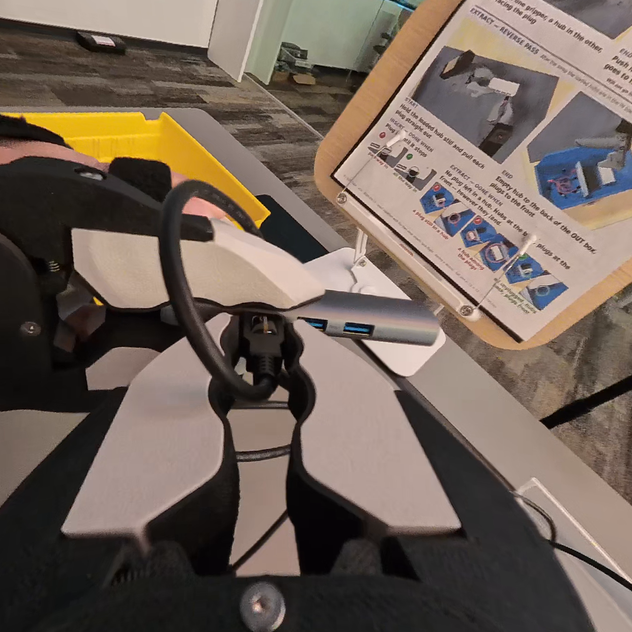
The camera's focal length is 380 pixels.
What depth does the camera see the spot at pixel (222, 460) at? 72 mm
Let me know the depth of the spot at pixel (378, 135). 463 mm
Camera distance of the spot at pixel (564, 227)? 406 mm
